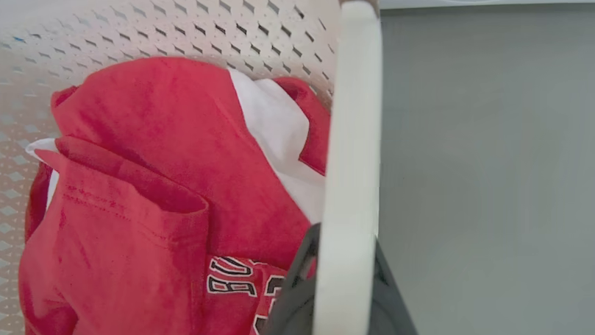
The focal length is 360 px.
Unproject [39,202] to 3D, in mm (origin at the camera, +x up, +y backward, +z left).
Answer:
(-21, -233, 159)

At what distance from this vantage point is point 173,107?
0.204 m

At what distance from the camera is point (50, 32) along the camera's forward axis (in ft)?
0.636

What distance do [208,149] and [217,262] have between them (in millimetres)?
62

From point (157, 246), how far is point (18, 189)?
0.372 feet

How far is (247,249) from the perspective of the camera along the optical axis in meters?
0.200

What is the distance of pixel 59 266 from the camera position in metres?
0.201

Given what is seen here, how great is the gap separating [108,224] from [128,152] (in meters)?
0.042

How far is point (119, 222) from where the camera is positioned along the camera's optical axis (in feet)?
0.645

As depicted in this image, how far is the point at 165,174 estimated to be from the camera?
21.0 cm

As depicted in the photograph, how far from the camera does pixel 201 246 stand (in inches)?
7.73

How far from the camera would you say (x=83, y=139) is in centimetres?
21.4

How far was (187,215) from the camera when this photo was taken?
7.47 inches

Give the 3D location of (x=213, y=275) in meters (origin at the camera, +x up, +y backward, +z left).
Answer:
(-0.059, -0.200, 0.045)

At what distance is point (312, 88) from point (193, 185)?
0.279 ft

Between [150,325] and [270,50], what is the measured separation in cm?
15.5

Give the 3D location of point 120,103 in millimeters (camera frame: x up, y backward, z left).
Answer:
(36, -209, 98)

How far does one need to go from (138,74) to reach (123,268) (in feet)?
0.345
